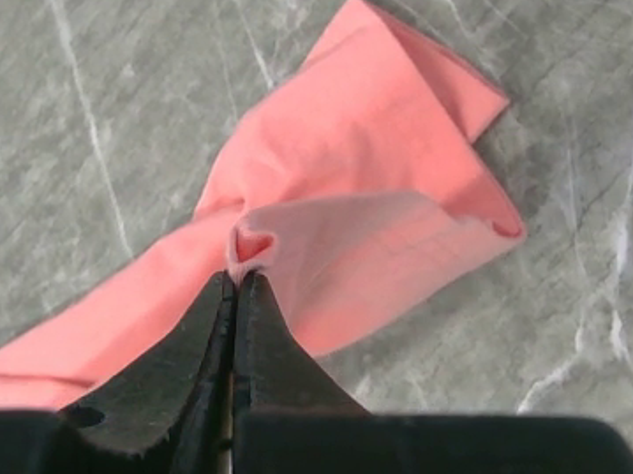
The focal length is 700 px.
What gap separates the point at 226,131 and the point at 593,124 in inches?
7.09

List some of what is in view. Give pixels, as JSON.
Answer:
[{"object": "shirt", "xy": [348, 198]}]

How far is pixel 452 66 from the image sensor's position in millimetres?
312

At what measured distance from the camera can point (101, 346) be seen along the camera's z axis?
0.40 m

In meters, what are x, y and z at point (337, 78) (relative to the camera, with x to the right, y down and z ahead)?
(0.009, -0.072, 0.314)

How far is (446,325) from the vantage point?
344mm

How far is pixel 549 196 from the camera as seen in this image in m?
0.32

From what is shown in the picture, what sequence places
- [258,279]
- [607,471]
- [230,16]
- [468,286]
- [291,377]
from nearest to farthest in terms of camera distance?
[607,471]
[291,377]
[258,279]
[468,286]
[230,16]

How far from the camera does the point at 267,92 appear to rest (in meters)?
0.36

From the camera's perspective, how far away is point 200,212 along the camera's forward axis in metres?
0.37

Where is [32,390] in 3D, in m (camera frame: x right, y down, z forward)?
(-0.176, 0.095, 0.421)

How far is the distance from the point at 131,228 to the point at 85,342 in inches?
2.89

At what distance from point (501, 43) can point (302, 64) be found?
96 millimetres

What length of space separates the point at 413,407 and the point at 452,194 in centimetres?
11.4

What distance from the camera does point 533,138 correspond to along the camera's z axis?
318 millimetres

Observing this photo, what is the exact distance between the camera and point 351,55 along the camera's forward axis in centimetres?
31.1

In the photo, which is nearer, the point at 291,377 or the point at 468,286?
the point at 291,377

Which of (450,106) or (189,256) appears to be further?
(189,256)
